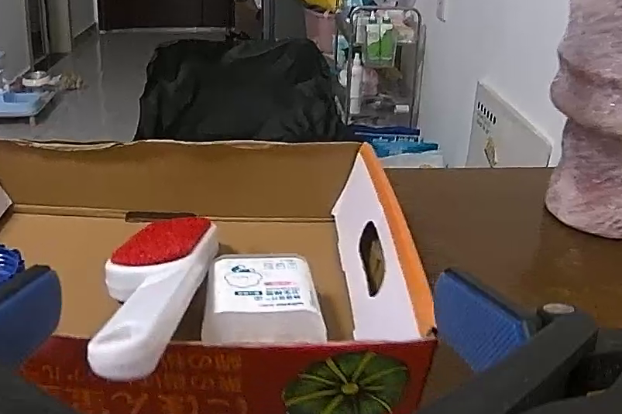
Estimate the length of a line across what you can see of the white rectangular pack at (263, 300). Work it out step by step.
Physical span ≈ 6.0 cm
Edge pixels: (206, 300), (318, 300)
Span in pixels = 318 − 206 = 112 px
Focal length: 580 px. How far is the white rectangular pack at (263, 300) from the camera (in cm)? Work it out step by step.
Depth = focal length × physical span ÷ span in pixels = 580 × 6.0 ÷ 112 = 31.1 cm
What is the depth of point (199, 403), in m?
0.248
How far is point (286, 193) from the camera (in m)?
0.453
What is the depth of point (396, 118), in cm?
200.5
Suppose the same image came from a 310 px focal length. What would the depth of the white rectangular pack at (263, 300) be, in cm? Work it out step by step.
Depth = focal length × physical span ÷ span in pixels = 310 × 6.0 ÷ 112 = 16.6 cm
